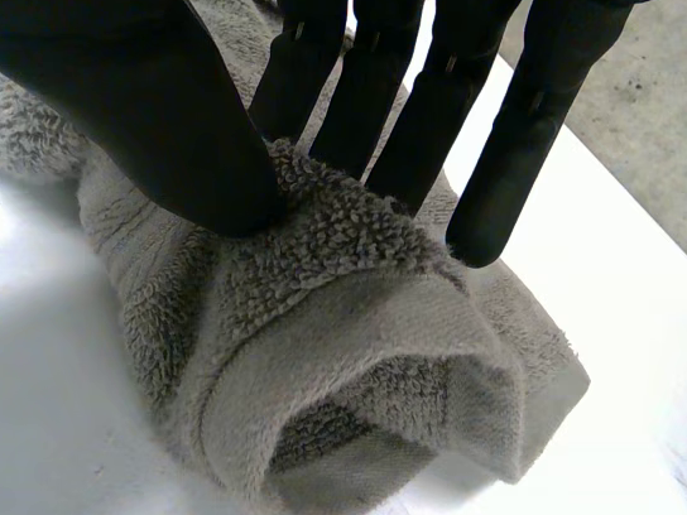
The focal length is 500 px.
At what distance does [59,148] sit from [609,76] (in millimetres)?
583

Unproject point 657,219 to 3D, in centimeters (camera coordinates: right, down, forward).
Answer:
(34.9, -4.3, 56.5)

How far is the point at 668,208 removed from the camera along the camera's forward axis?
555mm

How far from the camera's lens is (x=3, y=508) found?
0.12 m

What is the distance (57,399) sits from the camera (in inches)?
5.51

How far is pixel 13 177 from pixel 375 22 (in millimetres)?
127

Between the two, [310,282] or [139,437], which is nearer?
[310,282]

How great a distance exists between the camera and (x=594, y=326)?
11.82 inches

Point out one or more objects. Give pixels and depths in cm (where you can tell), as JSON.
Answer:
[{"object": "grey towel", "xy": [339, 367]}, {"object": "white table", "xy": [23, 432], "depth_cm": 13.3}]

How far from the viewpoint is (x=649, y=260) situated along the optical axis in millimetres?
442

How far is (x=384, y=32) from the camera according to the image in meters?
0.14

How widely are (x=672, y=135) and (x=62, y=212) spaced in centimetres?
59.2

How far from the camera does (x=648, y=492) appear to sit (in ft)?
0.79

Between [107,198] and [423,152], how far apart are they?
0.305ft

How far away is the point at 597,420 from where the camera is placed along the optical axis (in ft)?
0.82

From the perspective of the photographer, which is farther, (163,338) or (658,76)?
(658,76)

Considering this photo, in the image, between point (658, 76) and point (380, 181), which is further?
point (658, 76)

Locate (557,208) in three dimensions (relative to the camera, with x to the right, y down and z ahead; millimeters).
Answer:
(163, -37, 385)
